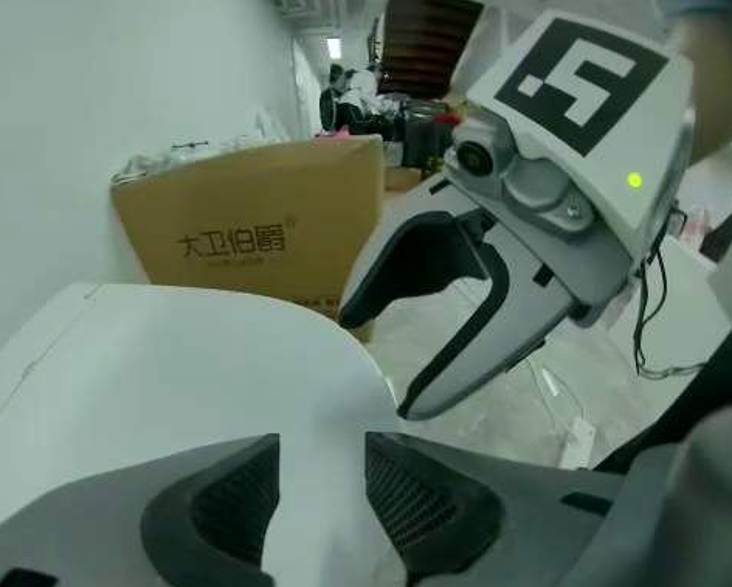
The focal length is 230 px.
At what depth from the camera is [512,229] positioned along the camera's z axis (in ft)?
0.320

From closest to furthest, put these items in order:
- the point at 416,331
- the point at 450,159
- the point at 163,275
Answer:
the point at 450,159 → the point at 163,275 → the point at 416,331

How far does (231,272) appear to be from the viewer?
2.041 feet

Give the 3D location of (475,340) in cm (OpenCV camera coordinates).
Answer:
(4.6, 1.9, 9.5)

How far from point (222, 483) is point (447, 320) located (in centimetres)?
97.1

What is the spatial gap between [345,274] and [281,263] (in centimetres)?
18.2

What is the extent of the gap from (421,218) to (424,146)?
3.180m

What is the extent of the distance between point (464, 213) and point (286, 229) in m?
0.535

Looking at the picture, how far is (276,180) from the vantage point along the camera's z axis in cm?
50.7

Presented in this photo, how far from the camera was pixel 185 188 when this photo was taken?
1.587ft

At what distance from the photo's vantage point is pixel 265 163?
1.590 ft

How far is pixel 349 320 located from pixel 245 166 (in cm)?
53.3

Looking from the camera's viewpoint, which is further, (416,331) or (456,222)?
(416,331)

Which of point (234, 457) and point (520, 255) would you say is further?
point (520, 255)

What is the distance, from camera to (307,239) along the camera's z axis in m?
0.595

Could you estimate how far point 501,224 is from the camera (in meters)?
0.103

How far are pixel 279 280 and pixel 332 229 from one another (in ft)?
0.715

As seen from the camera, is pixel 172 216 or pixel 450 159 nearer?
pixel 450 159

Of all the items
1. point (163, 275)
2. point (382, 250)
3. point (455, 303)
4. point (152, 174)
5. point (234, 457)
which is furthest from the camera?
point (455, 303)

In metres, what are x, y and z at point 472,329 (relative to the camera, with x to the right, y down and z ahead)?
(0.046, 0.015, 0.099)

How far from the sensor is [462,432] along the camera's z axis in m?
0.581

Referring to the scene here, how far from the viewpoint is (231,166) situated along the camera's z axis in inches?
18.77

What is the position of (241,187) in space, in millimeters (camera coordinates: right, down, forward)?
(-294, -269, 503)
